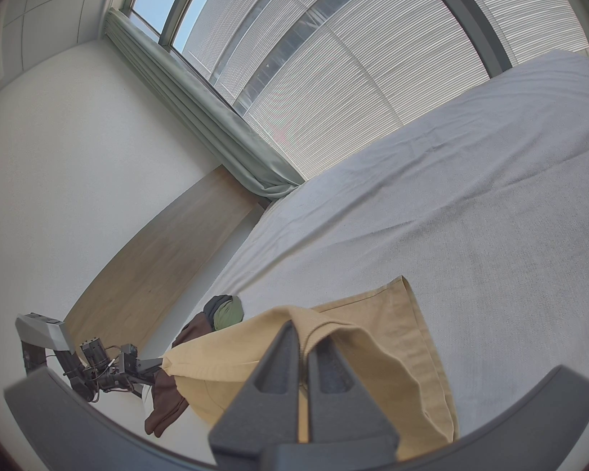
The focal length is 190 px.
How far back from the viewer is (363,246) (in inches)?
13.75

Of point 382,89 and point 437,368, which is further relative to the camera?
point 382,89

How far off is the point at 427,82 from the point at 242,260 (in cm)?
125.0

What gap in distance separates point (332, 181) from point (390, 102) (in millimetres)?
553

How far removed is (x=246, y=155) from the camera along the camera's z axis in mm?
1149

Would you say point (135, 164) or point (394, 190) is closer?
point (394, 190)

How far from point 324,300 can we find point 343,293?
0.039 m

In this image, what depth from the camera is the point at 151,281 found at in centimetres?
81.0

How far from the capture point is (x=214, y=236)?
1096 mm

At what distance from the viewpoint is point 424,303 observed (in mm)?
190

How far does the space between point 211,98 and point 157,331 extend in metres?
1.364

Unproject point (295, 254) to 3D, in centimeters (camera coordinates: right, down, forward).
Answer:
(0.2, 5.5, 53.7)

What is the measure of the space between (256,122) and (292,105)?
0.296m

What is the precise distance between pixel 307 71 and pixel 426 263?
3.548 feet

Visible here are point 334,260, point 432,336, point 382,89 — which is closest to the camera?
point 432,336

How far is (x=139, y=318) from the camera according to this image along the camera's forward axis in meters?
0.717

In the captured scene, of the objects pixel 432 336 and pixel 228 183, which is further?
pixel 228 183

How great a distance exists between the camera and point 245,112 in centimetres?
109.2

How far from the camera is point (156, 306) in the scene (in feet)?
2.578

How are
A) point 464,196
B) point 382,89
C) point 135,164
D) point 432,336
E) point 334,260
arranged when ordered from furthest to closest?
point 135,164, point 382,89, point 334,260, point 464,196, point 432,336

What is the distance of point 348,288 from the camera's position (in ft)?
0.996

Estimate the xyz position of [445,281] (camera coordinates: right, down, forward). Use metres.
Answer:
(0.184, 0.059, 0.185)

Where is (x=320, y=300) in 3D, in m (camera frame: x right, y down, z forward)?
(0.047, 0.119, 0.330)
